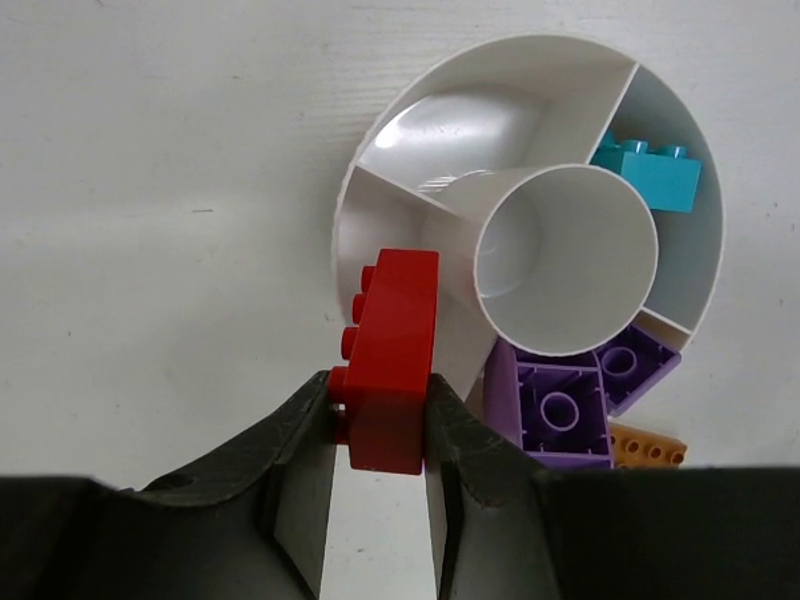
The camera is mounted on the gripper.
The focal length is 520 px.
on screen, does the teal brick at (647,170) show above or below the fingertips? Above
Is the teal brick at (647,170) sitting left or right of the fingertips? Right
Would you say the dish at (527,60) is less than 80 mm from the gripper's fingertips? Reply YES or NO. NO
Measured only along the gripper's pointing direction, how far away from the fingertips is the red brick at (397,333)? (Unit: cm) 0.8 cm
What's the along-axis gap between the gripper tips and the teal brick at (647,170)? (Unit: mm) 81 mm
